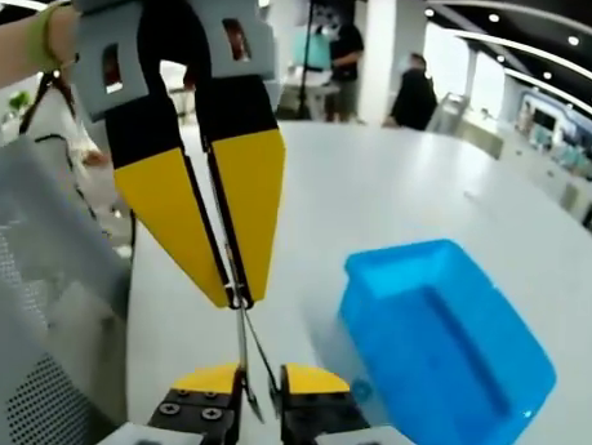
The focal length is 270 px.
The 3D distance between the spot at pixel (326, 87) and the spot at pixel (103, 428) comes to 240 cm.
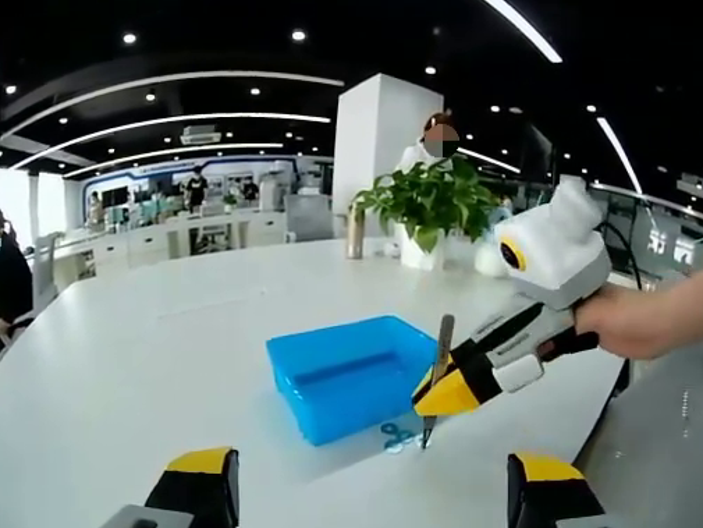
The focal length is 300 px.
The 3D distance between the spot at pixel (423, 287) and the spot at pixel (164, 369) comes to 56 cm.
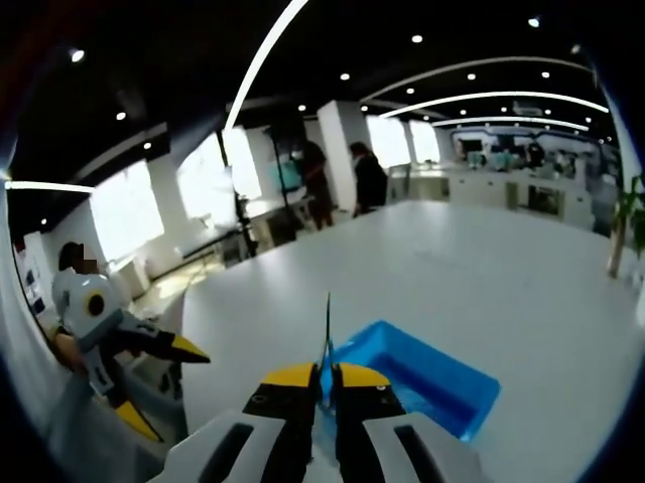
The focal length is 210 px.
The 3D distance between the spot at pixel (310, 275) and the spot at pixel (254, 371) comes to 30 cm.
